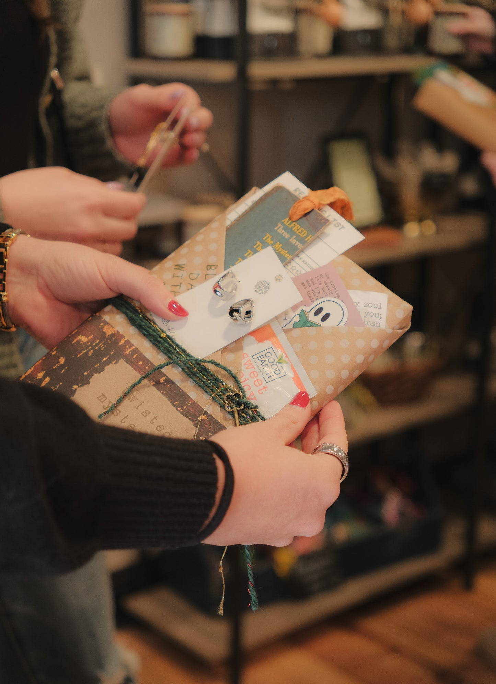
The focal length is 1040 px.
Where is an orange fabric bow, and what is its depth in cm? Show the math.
Location: (321, 201)
Opposite edges: (291, 206), (350, 201)
Apparent size = √((350 − 291)² + (206 − 201)²) = 59 px
Real size ≈ 3.4 cm
Distance = focal length × real size ÷ apparent size = 1040 × 3.4 ÷ 59 = 59.9 cm
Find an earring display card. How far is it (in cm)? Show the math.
Location: (215, 308)
Opposite edges: (174, 338), (288, 274)
Apparent size = √((288 − 174)² + (338 − 274)²) = 131 px
Real size ≈ 7.4 cm
Distance = focal length × real size ÷ apparent size = 1040 × 7.4 ÷ 131 = 58.7 cm
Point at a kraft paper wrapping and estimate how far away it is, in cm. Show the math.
Location: (170, 389)
Opposite edges: (22, 378), (408, 317)
Apparent size = √((408 − 22)² + (378 − 317)²) = 391 px
Real size ≈ 22.1 cm
Distance = focal length × real size ÷ apparent size = 1040 × 22.1 ÷ 391 = 58.8 cm
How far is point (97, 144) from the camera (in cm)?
79.1
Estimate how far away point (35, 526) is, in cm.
48.7
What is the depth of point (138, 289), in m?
0.588
